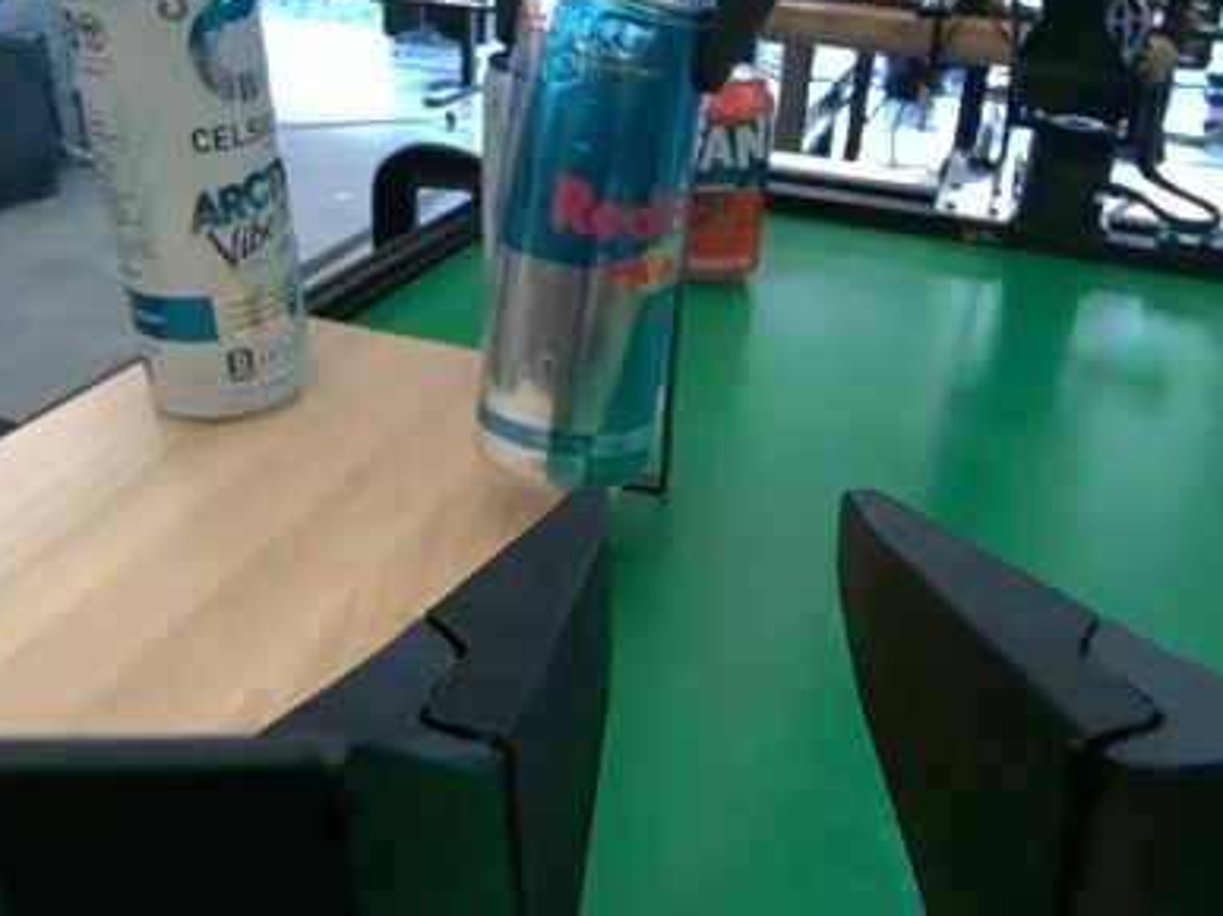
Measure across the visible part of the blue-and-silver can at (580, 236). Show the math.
Real span ~ 5.7 cm
Endpoints: (484, 225), (685, 250)
Apparent span = sqrt((685 - 484)**2 + (250 - 225)**2) = 203 px
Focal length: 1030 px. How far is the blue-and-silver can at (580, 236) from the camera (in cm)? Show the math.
Distance from the camera = focal length * real span / apparent span = 1030 * 5.7 / 203 = 28.9 cm
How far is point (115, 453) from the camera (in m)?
0.345
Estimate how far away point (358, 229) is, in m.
3.286
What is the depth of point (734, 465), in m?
0.454
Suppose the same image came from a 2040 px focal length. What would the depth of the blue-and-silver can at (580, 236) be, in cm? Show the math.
Distance from the camera = focal length * real span / apparent span = 2040 * 5.7 / 203 = 57.3 cm
